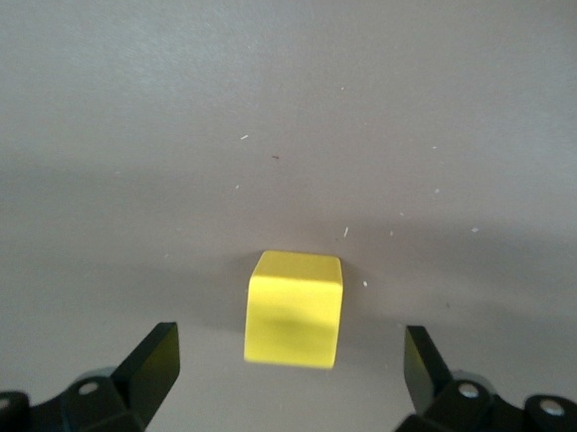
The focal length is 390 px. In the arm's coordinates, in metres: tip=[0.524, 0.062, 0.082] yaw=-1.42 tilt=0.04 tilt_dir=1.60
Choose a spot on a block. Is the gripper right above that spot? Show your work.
Block: at (294, 292)
Going straight down, the gripper lands at: (302, 299)
Offset right in the image ≈ -0.004 m
Offset up in the image ≈ 0.004 m
Image right, in the arm's axes = (cos(yaw), sin(yaw)) = (cos(-1.42), sin(-1.42)) = (0.150, -0.989)
Image up, in the arm's axes = (-sin(yaw), cos(yaw)) = (0.989, 0.150)
Move = offset right × image right + offset up × image up = -0.004 × (0.150, -0.989) + 0.004 × (0.989, 0.150) = (0.003, 0.005) m
New position = tip + move = (0.524, 0.062) + (0.003, 0.005) = (0.527, 0.067) m
Length of the move = √(0.003² + 0.005²) = 0.006 m
Lined up (within 0.02 m)? 0.006 < 0.02, so yes
